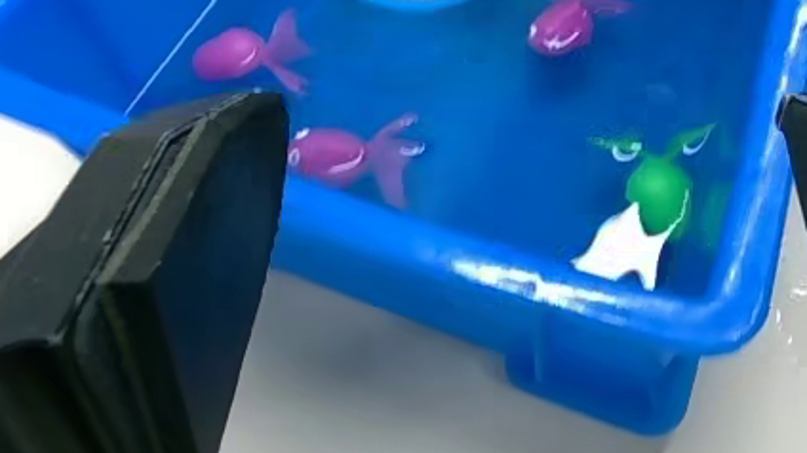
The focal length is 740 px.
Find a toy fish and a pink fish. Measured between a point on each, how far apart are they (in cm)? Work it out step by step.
Toy fish: pixel (560, 31), depth ≈ 23.2 cm
Pink fish: pixel (328, 155), depth ≈ 21.4 cm
Difference across the image ≈ 7.9 cm
Depth difference = 23.2 - 21.4 = 1.8 cm
Straight-line distance = √(difference across the image² + depth difference²) = √(7.9² + 1.8²) = 8.1 cm
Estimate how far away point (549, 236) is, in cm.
20.9
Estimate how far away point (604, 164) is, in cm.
21.7
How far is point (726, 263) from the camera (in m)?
0.14
